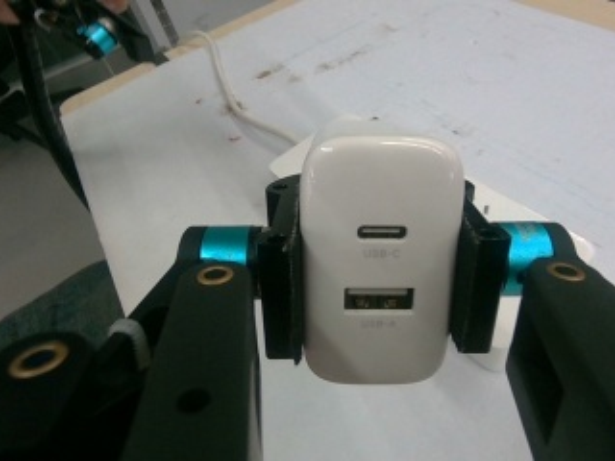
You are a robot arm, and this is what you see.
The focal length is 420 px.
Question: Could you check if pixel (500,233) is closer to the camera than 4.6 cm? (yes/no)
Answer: no

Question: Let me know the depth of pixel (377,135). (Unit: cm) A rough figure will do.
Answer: 8 cm

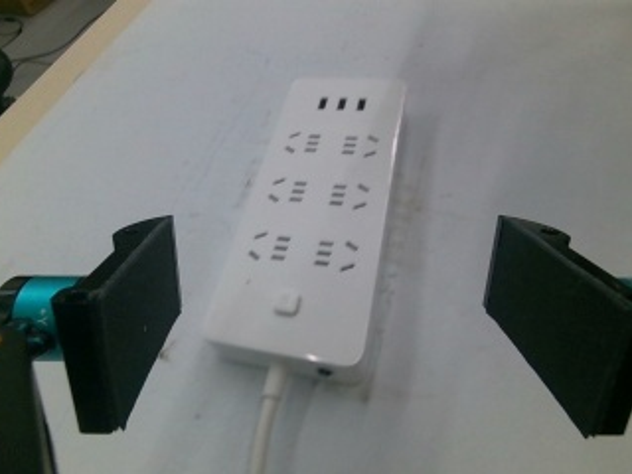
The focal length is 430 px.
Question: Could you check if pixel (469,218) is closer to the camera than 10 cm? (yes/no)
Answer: no

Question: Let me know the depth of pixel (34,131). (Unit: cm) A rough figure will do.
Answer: 40 cm

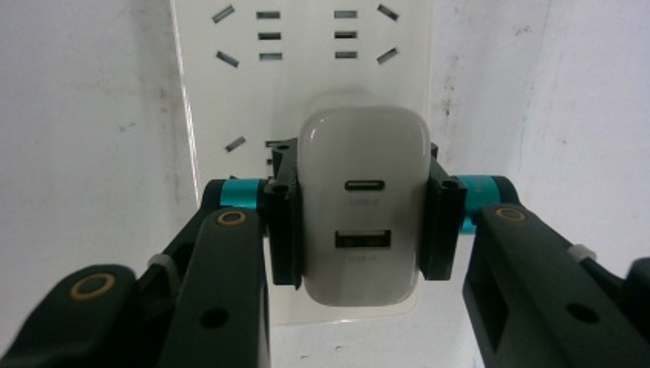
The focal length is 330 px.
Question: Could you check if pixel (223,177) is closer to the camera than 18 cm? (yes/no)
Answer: yes

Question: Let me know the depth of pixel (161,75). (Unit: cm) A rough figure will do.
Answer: 13 cm

